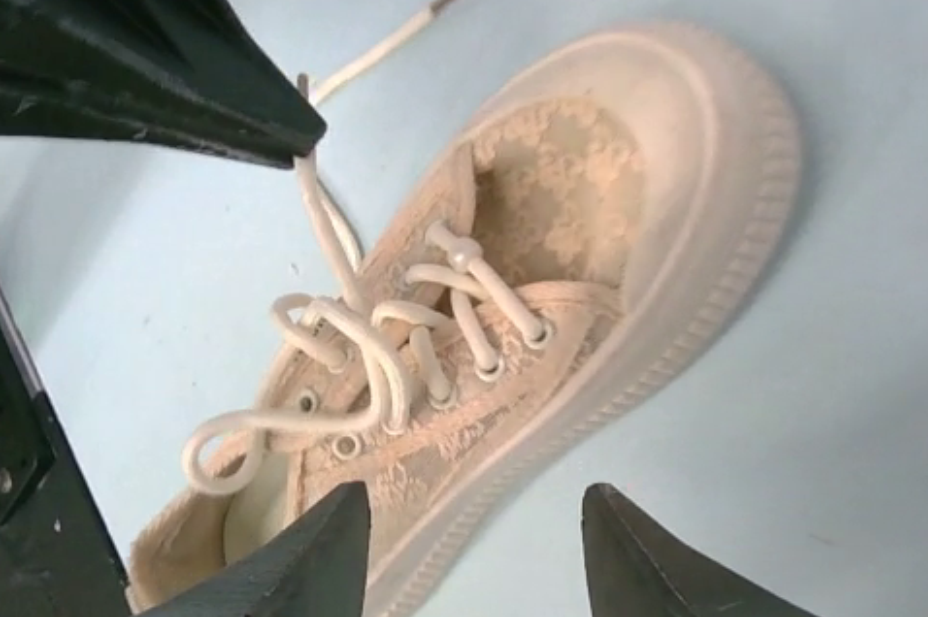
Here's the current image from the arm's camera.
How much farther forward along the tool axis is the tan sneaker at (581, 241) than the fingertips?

Roughly 9 cm.

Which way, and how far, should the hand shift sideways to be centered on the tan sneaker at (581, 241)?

Right: 3 cm.

